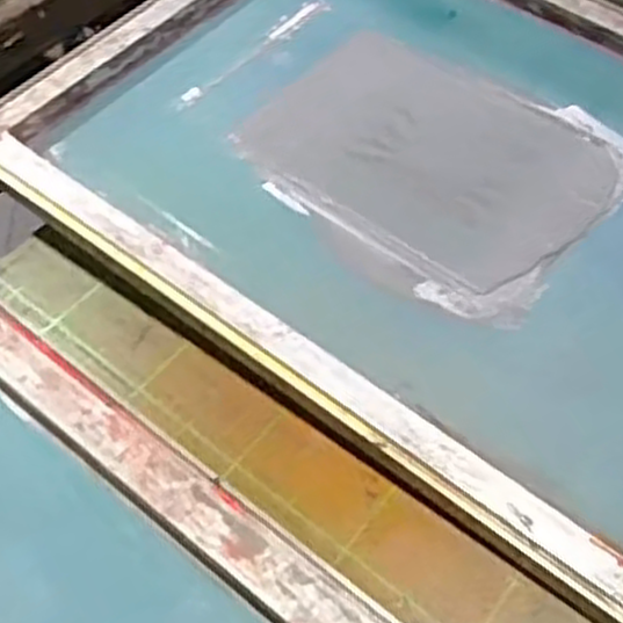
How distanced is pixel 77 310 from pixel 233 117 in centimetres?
22.7

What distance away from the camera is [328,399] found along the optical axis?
670 millimetres

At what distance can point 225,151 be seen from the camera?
84.7 centimetres

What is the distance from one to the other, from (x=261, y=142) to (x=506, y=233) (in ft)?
0.799

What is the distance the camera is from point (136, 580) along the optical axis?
0.629 metres

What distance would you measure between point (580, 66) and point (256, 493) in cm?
51.8

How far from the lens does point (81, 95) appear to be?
0.893 meters

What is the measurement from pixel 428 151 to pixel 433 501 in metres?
0.343

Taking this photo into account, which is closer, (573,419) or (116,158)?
(573,419)

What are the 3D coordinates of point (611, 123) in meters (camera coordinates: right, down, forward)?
(0.287, -0.179, 0.837)

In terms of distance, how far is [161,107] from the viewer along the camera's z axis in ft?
2.930

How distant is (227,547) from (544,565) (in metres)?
0.203

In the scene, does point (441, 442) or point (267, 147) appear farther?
point (267, 147)

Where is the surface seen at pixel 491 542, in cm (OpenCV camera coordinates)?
(12.0, 15.0, 62.0)

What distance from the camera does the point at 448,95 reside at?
859mm

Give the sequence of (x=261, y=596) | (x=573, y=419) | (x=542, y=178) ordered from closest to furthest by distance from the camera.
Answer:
1. (x=261, y=596)
2. (x=573, y=419)
3. (x=542, y=178)

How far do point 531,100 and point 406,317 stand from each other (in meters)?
0.286

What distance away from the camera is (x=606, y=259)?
2.456 feet

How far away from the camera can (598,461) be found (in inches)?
26.87

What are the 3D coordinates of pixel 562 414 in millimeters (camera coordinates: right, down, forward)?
(193, 78, 702)

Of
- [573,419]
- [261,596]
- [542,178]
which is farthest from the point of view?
[542,178]

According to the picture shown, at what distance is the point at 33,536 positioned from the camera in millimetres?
655
